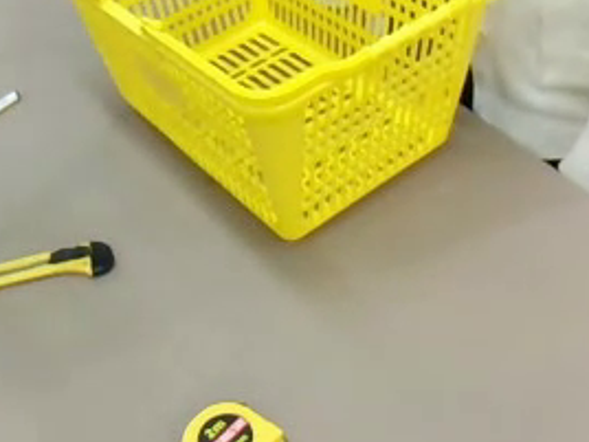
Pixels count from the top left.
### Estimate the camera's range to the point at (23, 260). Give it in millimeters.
665 millimeters

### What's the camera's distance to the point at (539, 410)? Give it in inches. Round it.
21 inches

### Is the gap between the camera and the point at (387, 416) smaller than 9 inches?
no

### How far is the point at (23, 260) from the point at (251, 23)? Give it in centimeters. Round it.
37 centimeters

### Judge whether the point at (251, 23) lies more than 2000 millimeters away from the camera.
no

